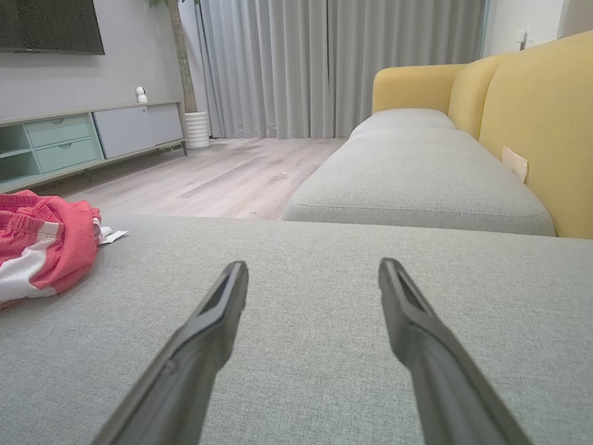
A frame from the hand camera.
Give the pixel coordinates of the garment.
x=5, y=248

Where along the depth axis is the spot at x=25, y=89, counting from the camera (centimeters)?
220.3 centimetres

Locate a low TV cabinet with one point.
x=38, y=145

